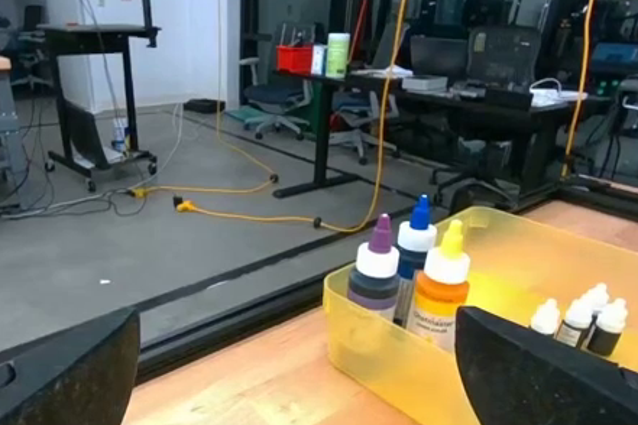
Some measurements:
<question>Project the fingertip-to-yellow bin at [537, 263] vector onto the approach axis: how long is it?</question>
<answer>That'd be 32.5 centimetres.</answer>
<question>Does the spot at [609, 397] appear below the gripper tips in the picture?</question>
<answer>Yes.</answer>
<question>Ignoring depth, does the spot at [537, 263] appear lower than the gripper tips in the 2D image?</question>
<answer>No.</answer>
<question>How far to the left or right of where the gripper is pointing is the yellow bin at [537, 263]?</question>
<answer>26.1 centimetres to the right, roughly.</answer>
